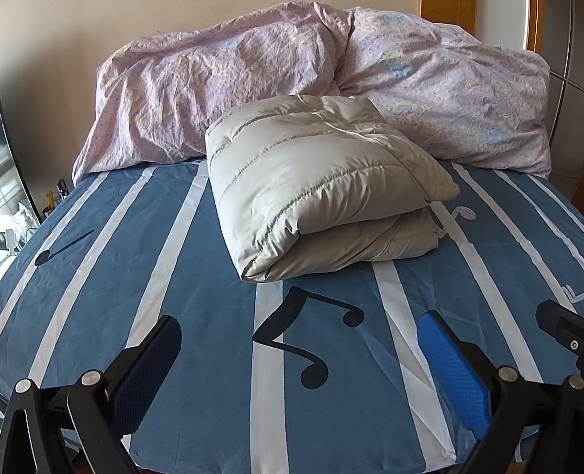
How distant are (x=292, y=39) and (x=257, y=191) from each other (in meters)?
0.40

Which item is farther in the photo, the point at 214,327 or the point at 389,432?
the point at 214,327

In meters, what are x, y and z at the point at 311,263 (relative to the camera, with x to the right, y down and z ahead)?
(0.020, 0.026, 0.282)

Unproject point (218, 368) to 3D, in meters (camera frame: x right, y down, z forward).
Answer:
(-0.066, 0.117, 0.229)

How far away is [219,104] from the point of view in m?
0.49

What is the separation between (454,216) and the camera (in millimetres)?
398

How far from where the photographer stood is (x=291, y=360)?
23.7 cm

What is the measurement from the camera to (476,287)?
0.29m

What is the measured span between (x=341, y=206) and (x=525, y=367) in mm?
262

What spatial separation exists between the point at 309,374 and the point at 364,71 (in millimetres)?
555

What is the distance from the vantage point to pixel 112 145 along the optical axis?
523 mm

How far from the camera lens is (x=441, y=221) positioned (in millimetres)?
388

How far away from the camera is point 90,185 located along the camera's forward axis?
506mm

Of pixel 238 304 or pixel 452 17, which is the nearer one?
pixel 238 304

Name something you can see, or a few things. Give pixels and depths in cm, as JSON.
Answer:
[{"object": "quilt", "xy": [255, 71], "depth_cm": 47.8}, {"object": "jacket", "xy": [324, 177], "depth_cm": 25.5}, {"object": "bed", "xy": [190, 303], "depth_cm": 28.5}, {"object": "duvet", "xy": [440, 85], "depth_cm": 47.9}]

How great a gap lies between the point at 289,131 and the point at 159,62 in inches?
17.03

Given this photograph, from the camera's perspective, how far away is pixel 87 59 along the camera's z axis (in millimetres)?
548

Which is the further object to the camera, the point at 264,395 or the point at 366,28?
the point at 366,28
